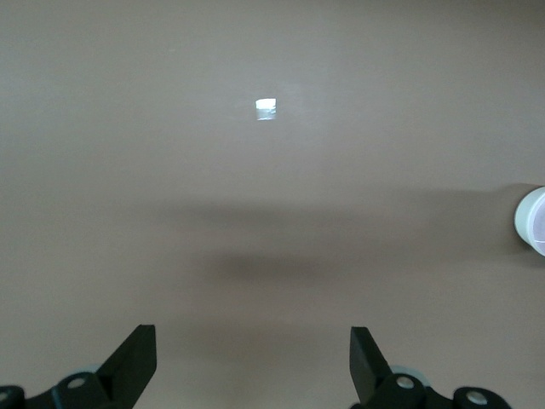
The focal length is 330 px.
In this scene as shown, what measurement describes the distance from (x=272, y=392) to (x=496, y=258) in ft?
1.473

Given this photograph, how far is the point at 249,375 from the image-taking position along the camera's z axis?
0.582 metres

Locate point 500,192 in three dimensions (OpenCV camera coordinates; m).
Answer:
(0.362, -0.024, 0.527)

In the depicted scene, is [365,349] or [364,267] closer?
[365,349]

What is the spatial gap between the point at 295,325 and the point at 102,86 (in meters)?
0.494

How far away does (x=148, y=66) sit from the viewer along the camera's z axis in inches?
19.61

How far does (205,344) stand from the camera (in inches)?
22.51

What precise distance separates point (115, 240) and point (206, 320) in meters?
0.203

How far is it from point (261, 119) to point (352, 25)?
0.635 ft

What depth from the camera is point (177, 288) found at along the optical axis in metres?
0.554

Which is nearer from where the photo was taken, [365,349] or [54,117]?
[365,349]

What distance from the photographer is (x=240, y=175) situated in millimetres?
525

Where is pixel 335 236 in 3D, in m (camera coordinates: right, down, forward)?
(0.098, 0.046, 0.540)

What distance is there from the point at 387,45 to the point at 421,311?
43.4 cm

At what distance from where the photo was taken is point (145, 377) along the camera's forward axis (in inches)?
5.48

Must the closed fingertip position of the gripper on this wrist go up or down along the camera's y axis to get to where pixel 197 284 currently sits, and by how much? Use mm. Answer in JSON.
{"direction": "down", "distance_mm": 65}

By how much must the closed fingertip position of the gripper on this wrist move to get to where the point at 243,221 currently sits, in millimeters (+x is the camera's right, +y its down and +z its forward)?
(-40, -40, 374)

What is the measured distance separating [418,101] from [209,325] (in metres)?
0.497

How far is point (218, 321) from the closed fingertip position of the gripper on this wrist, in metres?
0.430

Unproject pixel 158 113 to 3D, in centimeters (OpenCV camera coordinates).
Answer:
(-18.0, -14.6, 50.8)

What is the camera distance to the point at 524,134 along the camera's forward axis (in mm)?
513

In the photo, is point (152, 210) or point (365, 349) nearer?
point (365, 349)

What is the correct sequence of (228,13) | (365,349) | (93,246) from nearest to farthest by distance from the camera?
(365,349) → (228,13) → (93,246)

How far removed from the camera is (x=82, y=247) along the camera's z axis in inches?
21.35

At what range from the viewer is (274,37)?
1.618 feet

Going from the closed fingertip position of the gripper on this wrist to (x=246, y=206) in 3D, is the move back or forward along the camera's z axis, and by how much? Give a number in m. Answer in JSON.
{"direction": "forward", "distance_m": 0.370}

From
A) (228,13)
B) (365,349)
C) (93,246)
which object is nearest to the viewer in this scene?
(365,349)
